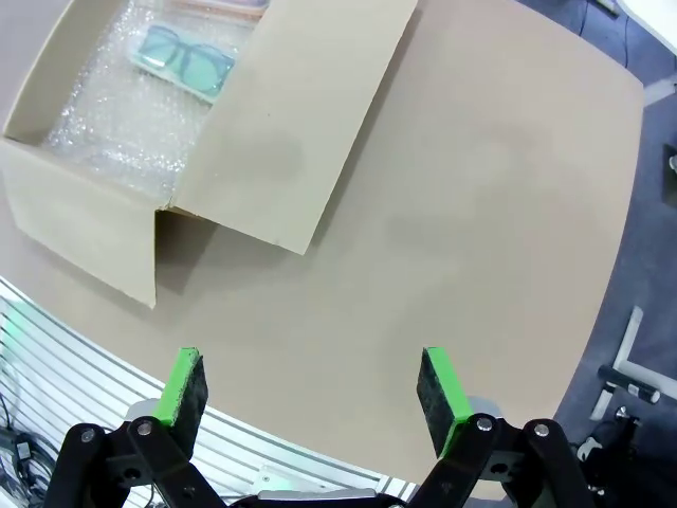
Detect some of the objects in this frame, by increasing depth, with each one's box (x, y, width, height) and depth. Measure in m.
- open cardboard box: [0, 0, 417, 306], 0.313 m
- teal eyeglasses: [132, 24, 103, 78], 0.352 m
- clear bubble wrap: [43, 0, 212, 202], 0.376 m

